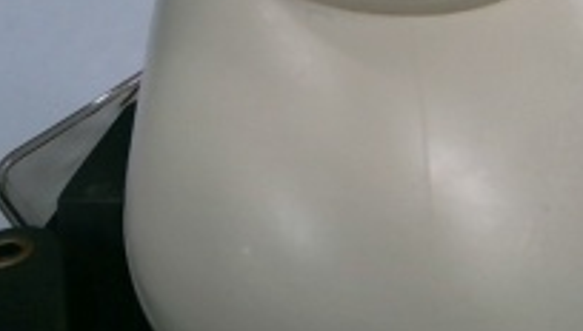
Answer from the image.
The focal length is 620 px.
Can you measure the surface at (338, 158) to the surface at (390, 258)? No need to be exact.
1 centimetre

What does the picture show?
It shows a close-up of a smooth, rounded cream object with dark parts and a thin metal rim at the left.

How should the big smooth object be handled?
Grip it firmly but gently on opposite sides, since its smooth, rounded surface could slip.

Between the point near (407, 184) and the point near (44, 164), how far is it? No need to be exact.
15 centimetres

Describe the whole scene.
A glossy, cream-coloured object with rounded edges fills most of the view, with a curved edge at its top and a faint vertical line on its surface. To the left are dark parts, one with a brass-coloured ring, and a thin metal rim. The background is a plain pale bluish-grey.

